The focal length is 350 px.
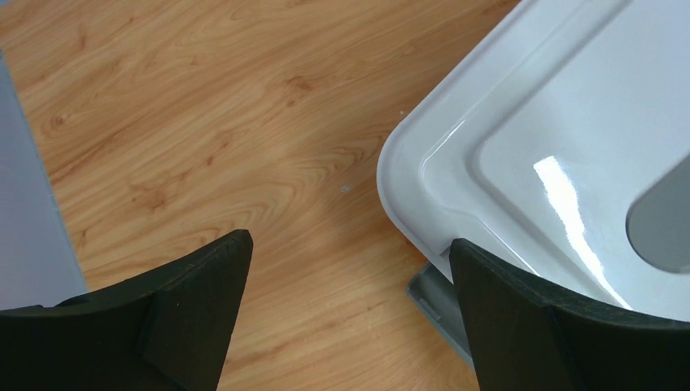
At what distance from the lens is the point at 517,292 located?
0.090 m

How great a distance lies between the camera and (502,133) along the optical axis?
14.9 cm

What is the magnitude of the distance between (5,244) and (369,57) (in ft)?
1.324

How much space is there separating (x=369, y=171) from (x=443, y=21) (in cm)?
14.5

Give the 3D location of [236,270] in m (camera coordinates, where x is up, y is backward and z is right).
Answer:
(-0.027, -0.134, -0.044)

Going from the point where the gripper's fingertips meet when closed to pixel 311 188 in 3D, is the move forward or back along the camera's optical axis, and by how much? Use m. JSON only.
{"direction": "forward", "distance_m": 0.171}

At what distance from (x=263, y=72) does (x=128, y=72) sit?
0.483 feet

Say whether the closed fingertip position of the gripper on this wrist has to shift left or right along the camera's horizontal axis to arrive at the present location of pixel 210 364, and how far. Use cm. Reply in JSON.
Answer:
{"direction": "left", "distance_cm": 4.4}

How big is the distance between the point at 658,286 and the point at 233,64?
1.152 ft

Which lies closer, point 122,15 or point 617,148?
point 617,148

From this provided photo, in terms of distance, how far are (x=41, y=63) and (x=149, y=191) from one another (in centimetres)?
19.5

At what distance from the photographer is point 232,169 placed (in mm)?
333

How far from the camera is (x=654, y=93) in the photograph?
145 millimetres

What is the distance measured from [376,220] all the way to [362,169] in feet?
0.152

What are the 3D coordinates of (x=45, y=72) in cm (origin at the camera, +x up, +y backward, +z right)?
(13.6, -37.3, -32.8)

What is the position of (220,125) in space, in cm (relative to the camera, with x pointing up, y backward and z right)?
(7.1, -33.7, -12.5)

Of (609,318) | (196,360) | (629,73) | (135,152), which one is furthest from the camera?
(135,152)

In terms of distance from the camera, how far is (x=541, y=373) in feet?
0.258

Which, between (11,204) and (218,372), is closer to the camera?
(218,372)

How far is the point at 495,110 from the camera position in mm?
149

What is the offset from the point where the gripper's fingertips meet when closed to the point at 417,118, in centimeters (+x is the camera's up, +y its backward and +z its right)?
(5.3, -0.1, 2.9)

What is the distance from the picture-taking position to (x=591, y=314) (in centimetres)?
7.2

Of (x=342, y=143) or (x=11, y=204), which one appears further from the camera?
(x=11, y=204)

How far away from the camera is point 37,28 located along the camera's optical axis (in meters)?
0.377

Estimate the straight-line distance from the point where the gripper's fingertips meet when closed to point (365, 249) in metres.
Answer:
0.163

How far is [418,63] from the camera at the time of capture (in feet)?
1.003

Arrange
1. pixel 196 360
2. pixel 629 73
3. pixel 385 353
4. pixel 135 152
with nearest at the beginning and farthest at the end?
pixel 196 360 < pixel 629 73 < pixel 385 353 < pixel 135 152
